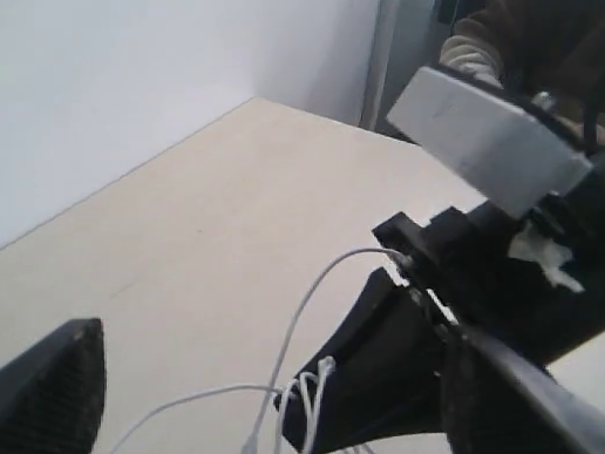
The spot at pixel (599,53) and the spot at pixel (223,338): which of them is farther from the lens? The spot at pixel (599,53)
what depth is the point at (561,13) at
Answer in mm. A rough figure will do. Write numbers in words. One thousand forty-seven millimetres
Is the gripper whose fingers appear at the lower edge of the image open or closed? The gripper is open.
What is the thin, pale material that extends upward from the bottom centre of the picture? It is a set of white cords or strands.
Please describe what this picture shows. The picture shows a black mechanical device with a pale grey block on the right, white cords looping near it, and a beige surface beside a pale wall, with two blurred dark gripper fingers at the lower edge.
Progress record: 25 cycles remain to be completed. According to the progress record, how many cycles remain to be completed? There are 25 cycles remaining to be completed.
